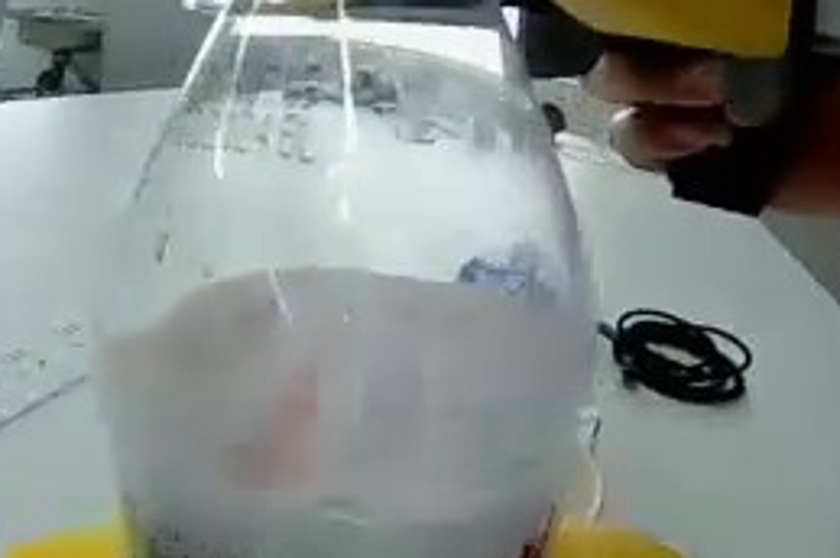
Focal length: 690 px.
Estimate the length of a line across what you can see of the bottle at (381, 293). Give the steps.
Actual size ≈ 5.7 cm
Endpoints: (105, 293), (595, 293)
Size in the image = 595 - 105 = 490 px
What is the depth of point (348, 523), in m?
0.066
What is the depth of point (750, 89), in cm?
9.7
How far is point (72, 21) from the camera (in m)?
2.717
